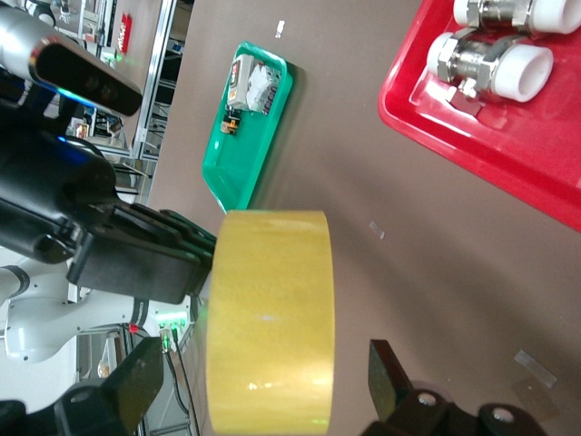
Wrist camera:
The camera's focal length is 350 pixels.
Input: From this vantage point, how far off is pixel (170, 218) (m)?
Output: About 0.199 metres
Input: What depth does the camera see pixel (73, 172) at (m)?
Output: About 0.178 metres
Input: Pixel (470, 163) vs pixel (162, 23), which is nearer the lens?
Output: Pixel (470, 163)
Input: What's the distance from my viewpoint to pixel (293, 252) (m)?
Output: About 0.146 metres
